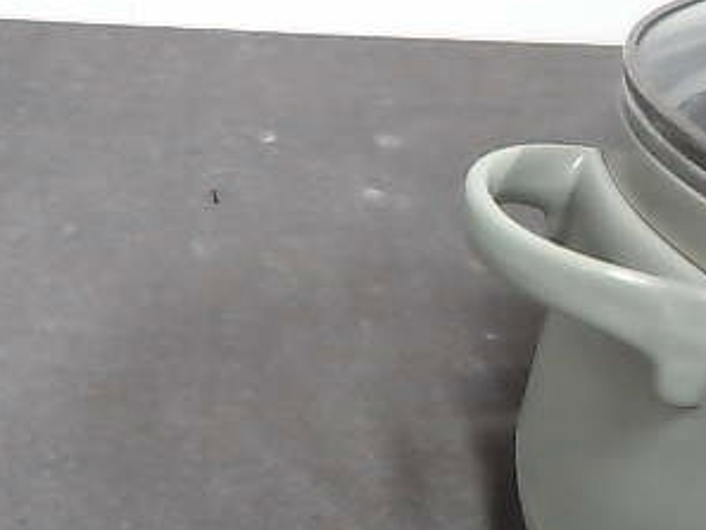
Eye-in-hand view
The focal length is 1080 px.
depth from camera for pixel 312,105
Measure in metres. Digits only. 0.637
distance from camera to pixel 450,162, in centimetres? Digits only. 57.3
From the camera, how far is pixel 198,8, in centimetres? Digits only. 74.8
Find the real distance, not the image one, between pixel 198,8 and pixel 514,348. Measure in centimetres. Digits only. 42.7
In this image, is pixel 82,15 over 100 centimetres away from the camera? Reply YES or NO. NO
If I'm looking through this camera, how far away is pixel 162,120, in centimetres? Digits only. 59.5
